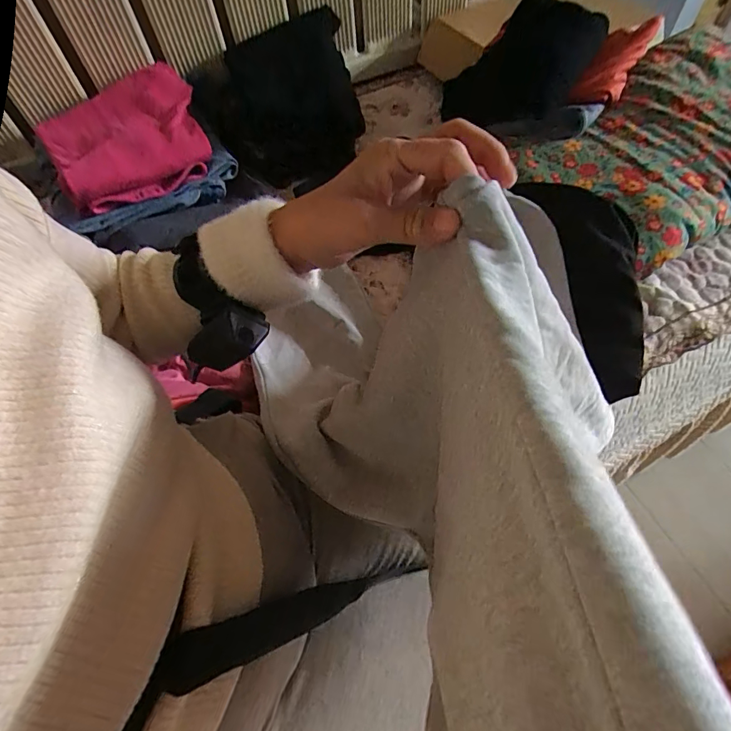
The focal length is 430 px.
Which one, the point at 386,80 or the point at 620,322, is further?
the point at 386,80

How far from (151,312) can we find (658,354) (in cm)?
57.6

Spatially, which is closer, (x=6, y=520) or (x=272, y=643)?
(x=6, y=520)

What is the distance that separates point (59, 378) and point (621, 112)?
2.592 ft

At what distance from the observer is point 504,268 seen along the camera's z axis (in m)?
0.21

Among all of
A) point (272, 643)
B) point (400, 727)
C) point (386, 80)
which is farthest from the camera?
point (386, 80)

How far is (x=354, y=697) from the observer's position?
33.0 cm

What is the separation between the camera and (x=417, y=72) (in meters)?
0.89

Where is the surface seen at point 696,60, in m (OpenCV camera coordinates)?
(0.509, -0.470, 0.670)

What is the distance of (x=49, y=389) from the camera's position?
18.8 cm

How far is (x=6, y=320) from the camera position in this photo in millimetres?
197

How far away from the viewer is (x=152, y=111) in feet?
2.21

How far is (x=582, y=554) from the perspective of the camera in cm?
11.3

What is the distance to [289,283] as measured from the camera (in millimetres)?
298

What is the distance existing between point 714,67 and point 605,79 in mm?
186

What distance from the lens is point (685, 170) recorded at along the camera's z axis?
585mm

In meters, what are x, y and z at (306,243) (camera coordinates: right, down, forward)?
(-0.037, -0.075, 0.268)

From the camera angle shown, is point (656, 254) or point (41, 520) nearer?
point (41, 520)

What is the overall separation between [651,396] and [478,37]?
73.4 cm

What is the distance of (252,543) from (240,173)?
1.933 feet

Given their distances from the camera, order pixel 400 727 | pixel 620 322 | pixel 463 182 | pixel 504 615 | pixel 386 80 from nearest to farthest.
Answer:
pixel 504 615 → pixel 463 182 → pixel 400 727 → pixel 620 322 → pixel 386 80

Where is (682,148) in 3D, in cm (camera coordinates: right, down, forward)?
(43.8, -30.0, 60.1)

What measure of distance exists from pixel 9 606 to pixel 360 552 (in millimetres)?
307
